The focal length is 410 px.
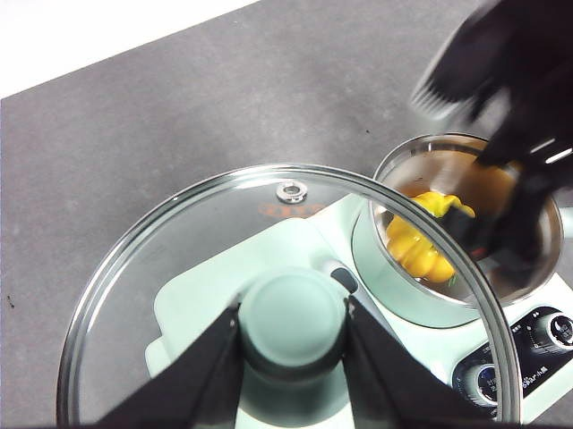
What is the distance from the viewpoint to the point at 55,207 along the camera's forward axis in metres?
0.47

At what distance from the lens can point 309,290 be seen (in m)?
0.11

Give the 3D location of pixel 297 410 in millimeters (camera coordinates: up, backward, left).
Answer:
(-51, -107, -1)

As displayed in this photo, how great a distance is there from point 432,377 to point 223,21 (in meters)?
0.64

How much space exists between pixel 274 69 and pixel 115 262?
0.48m

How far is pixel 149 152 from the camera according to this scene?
1.662 ft

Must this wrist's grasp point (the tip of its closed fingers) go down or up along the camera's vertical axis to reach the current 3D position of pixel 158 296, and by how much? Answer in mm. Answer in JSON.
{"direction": "down", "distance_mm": 39}

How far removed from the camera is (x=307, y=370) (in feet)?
0.33

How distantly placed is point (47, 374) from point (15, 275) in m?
0.11

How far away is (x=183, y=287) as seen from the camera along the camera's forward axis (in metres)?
0.35

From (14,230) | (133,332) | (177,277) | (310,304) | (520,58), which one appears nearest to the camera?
(310,304)

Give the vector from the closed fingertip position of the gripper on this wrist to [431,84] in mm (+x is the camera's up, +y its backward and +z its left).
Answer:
(115, -143, -89)

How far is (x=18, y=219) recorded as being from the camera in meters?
0.46

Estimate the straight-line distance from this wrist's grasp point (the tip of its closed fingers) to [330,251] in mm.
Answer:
246

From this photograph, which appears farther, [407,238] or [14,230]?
[14,230]

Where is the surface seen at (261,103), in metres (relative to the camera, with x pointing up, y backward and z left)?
(0.151, -0.549, 0.042)

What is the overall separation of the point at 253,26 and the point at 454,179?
1.307 feet

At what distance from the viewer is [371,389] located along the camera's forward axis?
0.289ft

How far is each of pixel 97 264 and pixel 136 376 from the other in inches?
5.07

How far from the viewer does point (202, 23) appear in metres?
0.61

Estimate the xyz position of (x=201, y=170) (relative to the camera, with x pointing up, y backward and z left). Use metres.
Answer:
(0.055, -0.499, 0.112)

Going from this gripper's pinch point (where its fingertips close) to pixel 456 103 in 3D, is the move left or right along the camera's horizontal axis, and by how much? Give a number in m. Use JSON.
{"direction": "right", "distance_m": 0.103}

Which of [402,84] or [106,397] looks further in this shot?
[402,84]

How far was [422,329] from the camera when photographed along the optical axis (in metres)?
0.37

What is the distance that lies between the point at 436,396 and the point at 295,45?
0.60 m

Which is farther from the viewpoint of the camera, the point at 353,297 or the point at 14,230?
the point at 14,230

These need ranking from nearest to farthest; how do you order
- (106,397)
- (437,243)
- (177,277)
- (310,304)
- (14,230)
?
(310,304) → (437,243) → (177,277) → (106,397) → (14,230)
